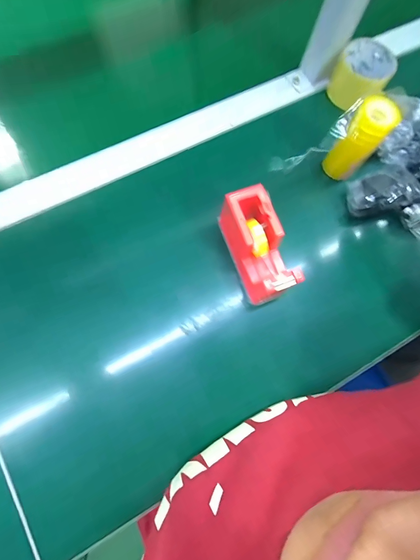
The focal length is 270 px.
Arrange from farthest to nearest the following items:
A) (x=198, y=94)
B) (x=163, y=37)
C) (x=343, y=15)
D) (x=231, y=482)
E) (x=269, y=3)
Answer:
(x=198, y=94)
(x=163, y=37)
(x=269, y=3)
(x=343, y=15)
(x=231, y=482)

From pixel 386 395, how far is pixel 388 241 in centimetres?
24.4

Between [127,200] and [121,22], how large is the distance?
0.522m

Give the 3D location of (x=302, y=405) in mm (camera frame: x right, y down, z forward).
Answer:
(97, 131, 286)

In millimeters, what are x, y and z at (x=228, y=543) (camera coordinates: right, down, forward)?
(13, 180, 188)

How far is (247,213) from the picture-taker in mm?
323

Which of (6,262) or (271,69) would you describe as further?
(271,69)

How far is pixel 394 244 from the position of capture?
420mm

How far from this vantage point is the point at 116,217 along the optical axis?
1.491 feet

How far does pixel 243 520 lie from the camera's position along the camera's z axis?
0.200 meters

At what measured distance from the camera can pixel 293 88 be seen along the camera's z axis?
47.3cm

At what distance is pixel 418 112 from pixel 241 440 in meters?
0.524

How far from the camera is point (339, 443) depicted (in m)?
0.234

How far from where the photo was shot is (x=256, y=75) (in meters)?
0.708

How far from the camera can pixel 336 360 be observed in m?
0.413

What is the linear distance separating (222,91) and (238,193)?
0.620 metres

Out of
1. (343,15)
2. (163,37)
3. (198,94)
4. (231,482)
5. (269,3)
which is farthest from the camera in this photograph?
(198,94)

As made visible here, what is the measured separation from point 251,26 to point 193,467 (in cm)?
87.6

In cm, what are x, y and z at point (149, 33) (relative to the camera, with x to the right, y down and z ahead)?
(-14.6, -59.9, 66.5)

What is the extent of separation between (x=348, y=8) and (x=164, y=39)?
487mm

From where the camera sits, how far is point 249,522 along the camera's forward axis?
0.649ft

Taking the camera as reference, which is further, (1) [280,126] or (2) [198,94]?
(2) [198,94]

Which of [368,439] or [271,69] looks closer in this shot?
[368,439]
